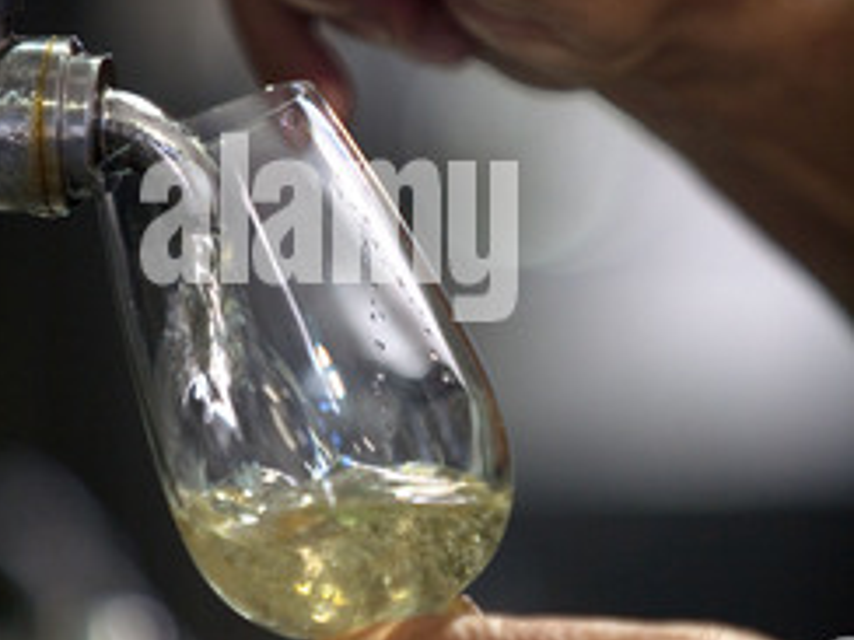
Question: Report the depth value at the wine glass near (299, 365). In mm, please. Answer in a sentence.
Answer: The z-distance from the camera to the wine glass near (299, 365) is 666 mm.

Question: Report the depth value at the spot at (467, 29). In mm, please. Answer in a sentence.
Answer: The z-distance from the camera to the spot at (467, 29) is 926 mm.

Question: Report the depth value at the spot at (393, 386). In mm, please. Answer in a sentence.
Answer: The z-distance from the camera to the spot at (393, 386) is 666 mm.

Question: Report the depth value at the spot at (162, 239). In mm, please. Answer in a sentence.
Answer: The z-distance from the camera to the spot at (162, 239) is 668 mm.

